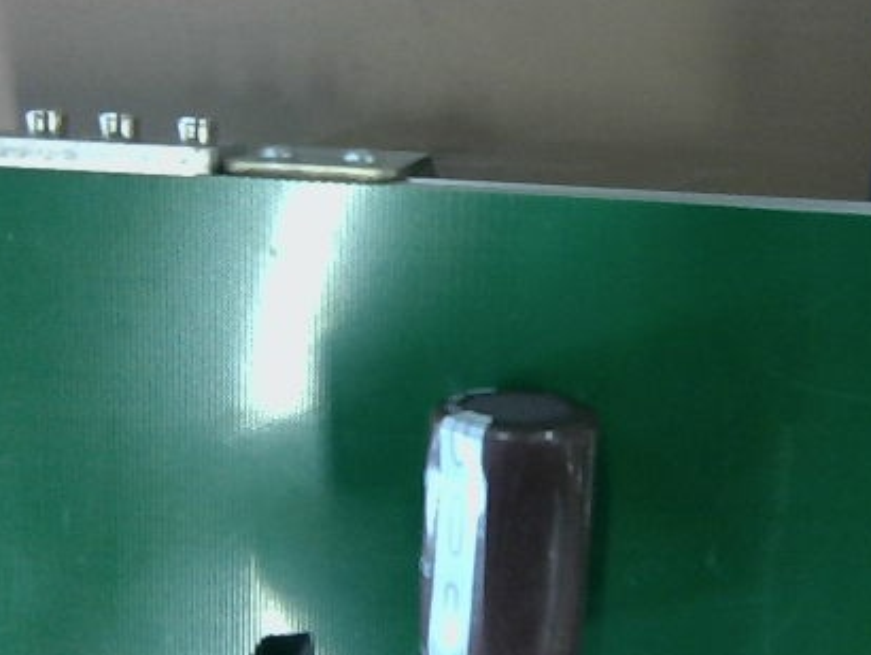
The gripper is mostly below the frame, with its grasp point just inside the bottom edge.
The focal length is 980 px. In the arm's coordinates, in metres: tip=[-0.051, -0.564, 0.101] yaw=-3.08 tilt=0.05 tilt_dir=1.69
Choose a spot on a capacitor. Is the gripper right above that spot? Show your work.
Capacitor: at (513, 454)
Where the gripper would land: (593, 565)
Offset right in the picture ~ -0.015 m
Offset up in the picture ~ 0.026 m
Picture right, in the arm's axes = (cos(yaw), sin(yaw)) = (cos(-3.08), sin(-3.08)) = (-0.998, -0.062)
Picture up, in the arm's axes = (-sin(yaw), cos(yaw)) = (0.062, -0.998)
Move = offset right * picture right + offset up * picture up = -0.015 * (-0.998, -0.062) + 0.026 * (0.062, -0.998) = (0.017, -0.025) m
Goal = tip + move = (-0.051, -0.564) + (0.017, -0.025) = (-0.034, -0.589) m
Length of the move = sqrt(0.017**2 + (-0.025)**2) = 0.030 m
Lined up (within 0.02 m)? 0.030 >= 0.02, so no
